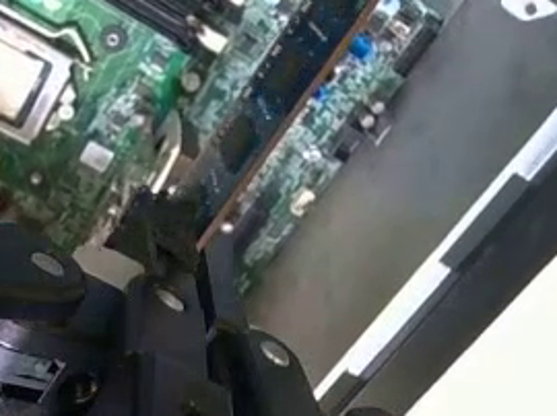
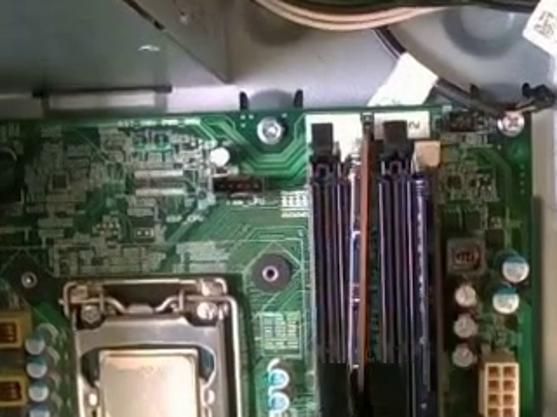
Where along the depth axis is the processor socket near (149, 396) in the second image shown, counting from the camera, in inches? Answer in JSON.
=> {"estimate_in": 8.3}
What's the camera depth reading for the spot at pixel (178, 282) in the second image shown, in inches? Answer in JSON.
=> {"estimate_in": 8.3}
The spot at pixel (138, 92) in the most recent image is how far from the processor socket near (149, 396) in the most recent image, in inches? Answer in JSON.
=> {"estimate_in": 3.7}
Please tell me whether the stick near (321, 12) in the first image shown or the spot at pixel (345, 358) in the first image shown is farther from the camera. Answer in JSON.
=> {"estimate": "spot at pixel (345, 358) in the first image shown"}
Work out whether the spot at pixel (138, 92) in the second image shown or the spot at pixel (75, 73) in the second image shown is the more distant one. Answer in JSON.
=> {"estimate": "spot at pixel (138, 92) in the second image shown"}
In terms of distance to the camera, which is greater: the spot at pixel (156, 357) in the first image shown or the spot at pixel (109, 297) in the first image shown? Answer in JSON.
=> {"estimate": "spot at pixel (109, 297) in the first image shown"}
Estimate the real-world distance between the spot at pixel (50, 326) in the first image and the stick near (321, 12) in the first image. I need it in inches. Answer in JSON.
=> {"estimate_in": 3.1}
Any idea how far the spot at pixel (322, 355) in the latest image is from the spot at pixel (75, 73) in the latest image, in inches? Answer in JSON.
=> {"estimate_in": 4.2}
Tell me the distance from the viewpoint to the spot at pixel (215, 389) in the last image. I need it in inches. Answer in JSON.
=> {"estimate_in": 8.3}
